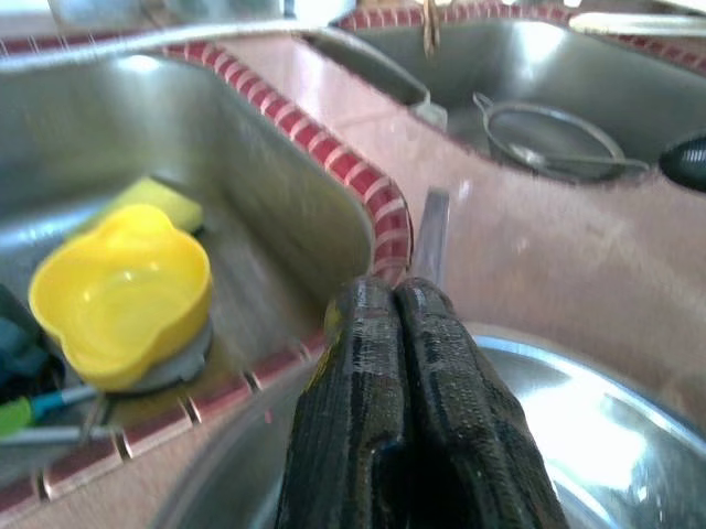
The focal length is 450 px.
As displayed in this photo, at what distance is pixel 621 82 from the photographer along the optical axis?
55.7 centimetres

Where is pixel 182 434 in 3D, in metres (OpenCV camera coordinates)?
(-0.052, 0.052, 0.131)

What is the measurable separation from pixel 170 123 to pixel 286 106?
14.8cm

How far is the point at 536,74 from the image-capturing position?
0.623m

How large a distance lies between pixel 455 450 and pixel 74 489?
0.372ft

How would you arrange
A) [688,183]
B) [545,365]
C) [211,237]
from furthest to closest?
1. [211,237]
2. [688,183]
3. [545,365]

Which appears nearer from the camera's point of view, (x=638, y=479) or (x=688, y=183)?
(x=638, y=479)

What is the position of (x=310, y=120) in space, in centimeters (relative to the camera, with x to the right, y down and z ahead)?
(-2.9, -9.1, 28.3)

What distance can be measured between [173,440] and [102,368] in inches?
5.73

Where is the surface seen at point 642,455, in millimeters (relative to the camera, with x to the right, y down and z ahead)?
(88, 60, 135)

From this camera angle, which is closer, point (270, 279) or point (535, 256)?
point (535, 256)

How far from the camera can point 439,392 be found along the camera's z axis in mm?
62

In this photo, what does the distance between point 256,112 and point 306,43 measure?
11.8 cm

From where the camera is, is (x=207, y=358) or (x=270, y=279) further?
(x=270, y=279)

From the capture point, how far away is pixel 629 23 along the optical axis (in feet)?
1.735

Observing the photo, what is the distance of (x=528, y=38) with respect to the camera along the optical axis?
0.603m

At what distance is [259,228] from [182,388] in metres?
0.140

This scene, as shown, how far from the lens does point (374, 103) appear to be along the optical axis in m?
0.311

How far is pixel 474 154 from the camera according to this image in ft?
0.890

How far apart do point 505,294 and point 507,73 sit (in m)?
0.552

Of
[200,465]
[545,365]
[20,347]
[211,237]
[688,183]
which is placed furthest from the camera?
[211,237]

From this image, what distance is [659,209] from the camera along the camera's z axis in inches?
9.71

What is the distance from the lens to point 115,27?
1.170ft
